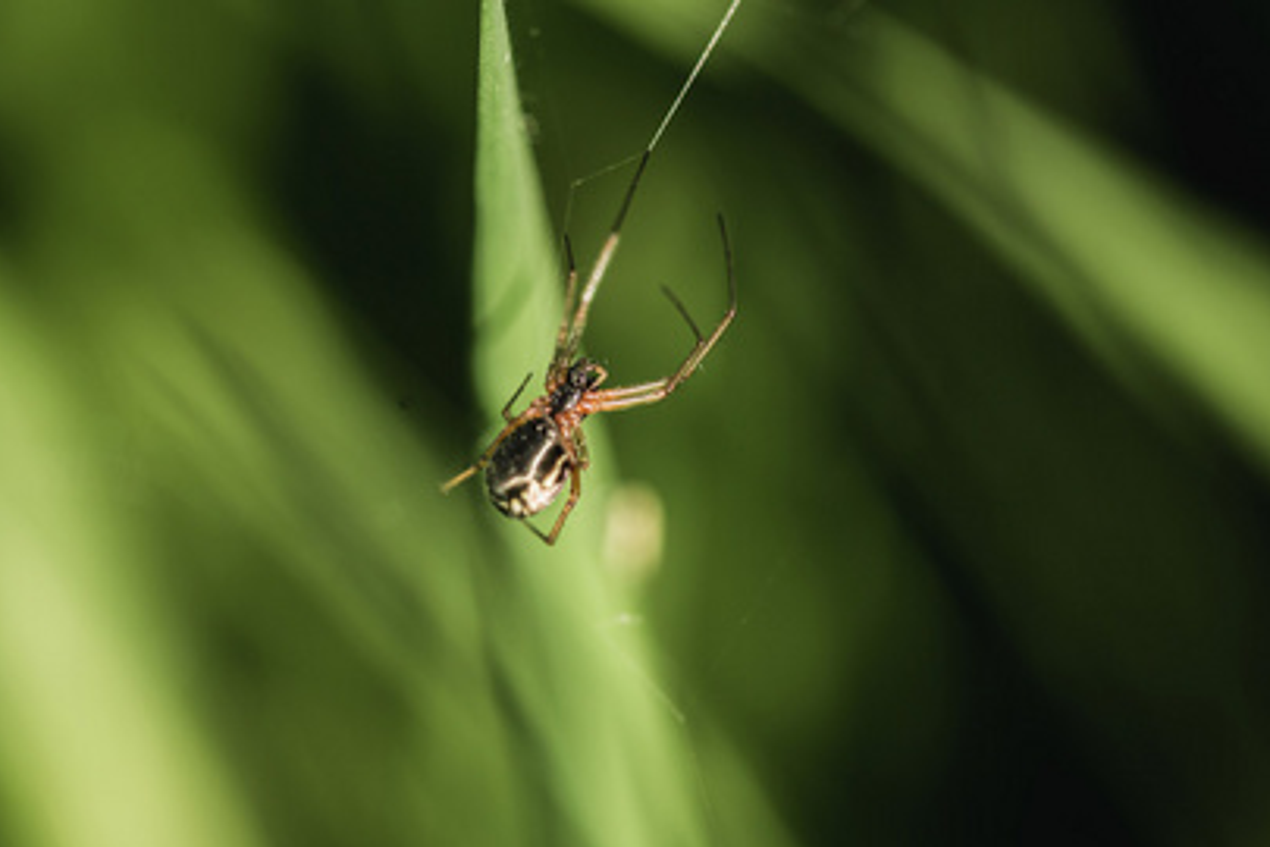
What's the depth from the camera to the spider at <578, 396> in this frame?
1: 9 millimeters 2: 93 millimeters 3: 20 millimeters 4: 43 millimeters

4

